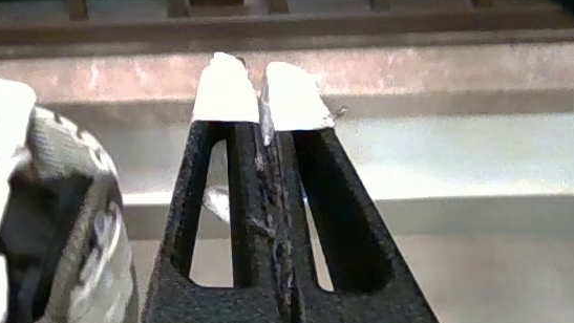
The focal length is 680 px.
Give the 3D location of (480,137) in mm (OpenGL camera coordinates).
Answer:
(242, 32, -910)

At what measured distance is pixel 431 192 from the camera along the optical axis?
0.953 m

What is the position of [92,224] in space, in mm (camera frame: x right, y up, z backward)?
(-158, -52, -548)

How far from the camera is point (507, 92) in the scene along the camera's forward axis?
81.5cm

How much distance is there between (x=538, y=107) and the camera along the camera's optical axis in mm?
828

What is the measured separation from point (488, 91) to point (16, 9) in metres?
0.579

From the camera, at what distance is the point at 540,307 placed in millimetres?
920

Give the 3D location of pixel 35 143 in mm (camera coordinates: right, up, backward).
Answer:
(-263, 18, -693)

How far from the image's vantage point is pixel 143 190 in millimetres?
946

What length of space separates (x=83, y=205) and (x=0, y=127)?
14.3 centimetres

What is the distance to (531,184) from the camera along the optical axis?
95.6 centimetres

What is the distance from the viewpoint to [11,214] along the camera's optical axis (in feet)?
1.880

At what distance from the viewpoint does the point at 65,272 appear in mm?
501

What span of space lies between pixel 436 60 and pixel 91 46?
421 millimetres

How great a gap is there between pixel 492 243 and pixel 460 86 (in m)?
0.273

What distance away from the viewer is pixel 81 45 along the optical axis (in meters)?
0.829
